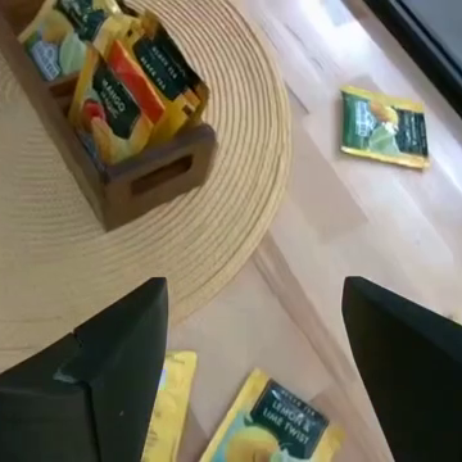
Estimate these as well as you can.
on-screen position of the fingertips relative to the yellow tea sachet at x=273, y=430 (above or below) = Above.
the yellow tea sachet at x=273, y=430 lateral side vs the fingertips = Right.
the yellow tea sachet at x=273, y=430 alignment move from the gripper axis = 1.8 cm right; 14.0 cm down.
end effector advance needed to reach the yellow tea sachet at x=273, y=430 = 9.1 cm.
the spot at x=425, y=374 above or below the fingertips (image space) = Below.
